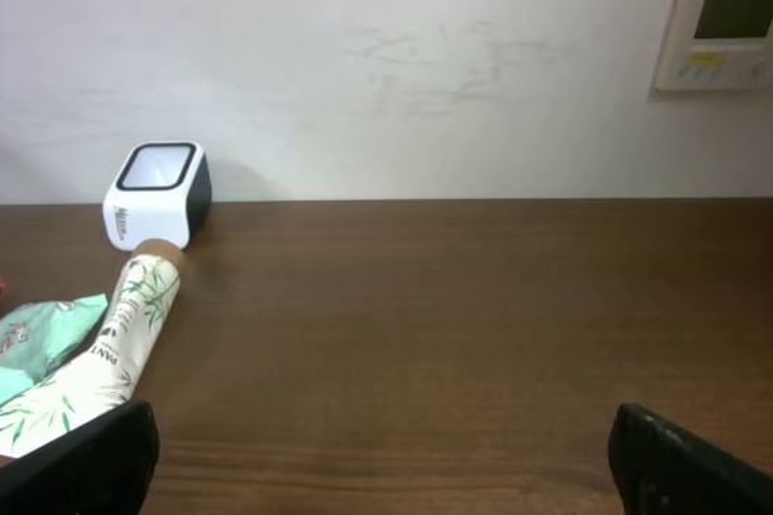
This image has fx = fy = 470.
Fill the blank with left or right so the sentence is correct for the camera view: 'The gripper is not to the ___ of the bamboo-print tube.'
left
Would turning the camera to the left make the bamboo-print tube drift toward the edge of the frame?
no
